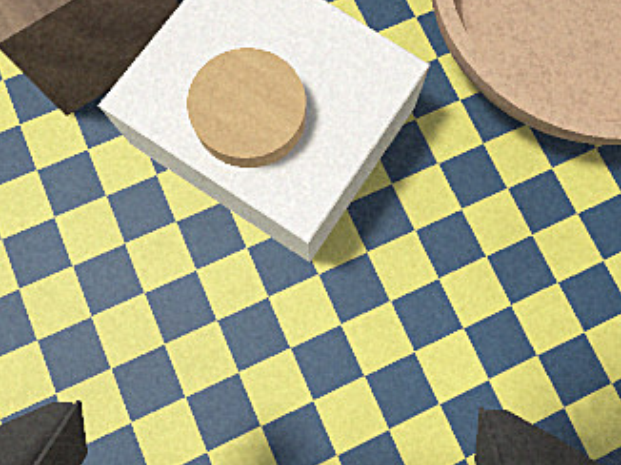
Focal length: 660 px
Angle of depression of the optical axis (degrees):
78
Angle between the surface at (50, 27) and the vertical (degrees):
0
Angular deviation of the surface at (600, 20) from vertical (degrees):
90
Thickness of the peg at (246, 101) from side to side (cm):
2.9
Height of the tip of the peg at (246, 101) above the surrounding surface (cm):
0.8
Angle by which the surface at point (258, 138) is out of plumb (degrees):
90
